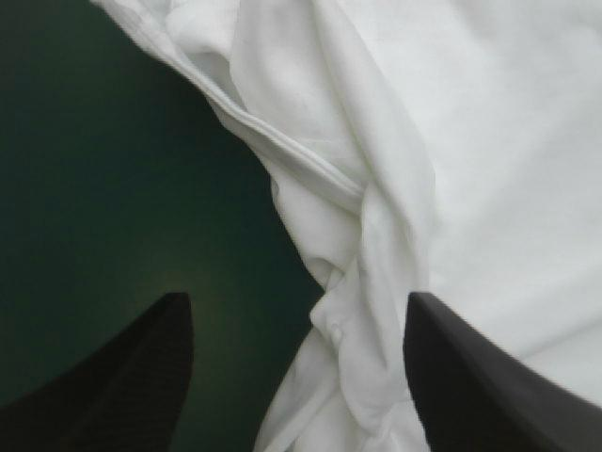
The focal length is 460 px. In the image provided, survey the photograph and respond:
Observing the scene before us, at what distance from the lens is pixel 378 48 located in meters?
0.198

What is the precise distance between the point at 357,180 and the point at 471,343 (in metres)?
0.087

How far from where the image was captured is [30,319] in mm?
242

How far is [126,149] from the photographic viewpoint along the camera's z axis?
227 millimetres

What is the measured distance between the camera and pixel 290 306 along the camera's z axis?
0.733 feet

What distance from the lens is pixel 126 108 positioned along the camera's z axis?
225 millimetres

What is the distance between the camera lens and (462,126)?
198 mm

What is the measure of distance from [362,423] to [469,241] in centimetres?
8.9

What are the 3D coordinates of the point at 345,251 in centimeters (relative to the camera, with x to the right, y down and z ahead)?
(2.1, 2.1, 20.1)

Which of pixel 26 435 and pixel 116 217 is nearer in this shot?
pixel 26 435

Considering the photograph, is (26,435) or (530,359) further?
(530,359)

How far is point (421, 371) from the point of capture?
0.105 m

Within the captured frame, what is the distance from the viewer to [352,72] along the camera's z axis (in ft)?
0.507

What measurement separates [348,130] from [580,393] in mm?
161

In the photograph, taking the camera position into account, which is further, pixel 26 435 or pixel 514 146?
pixel 514 146

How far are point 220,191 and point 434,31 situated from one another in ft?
0.388

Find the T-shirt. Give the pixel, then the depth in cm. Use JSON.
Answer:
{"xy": [470, 141], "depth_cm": 19.9}

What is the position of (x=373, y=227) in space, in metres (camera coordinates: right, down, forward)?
(0.026, 0.008, 0.160)
